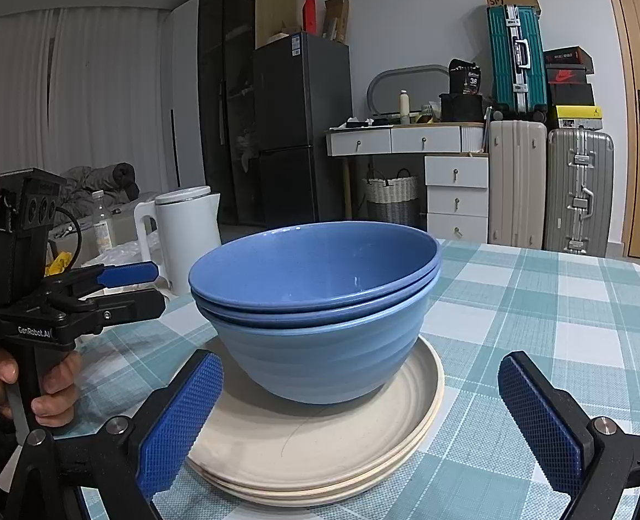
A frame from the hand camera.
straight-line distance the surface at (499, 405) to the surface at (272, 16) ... 317 cm.
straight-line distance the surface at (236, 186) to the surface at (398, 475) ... 313 cm.
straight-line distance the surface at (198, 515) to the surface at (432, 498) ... 16 cm.
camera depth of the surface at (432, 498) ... 17 cm.
